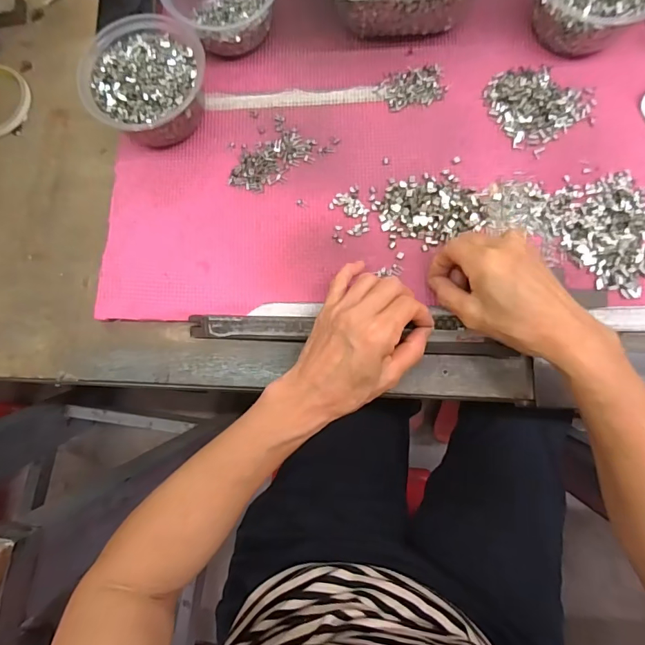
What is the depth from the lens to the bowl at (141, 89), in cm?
41.8
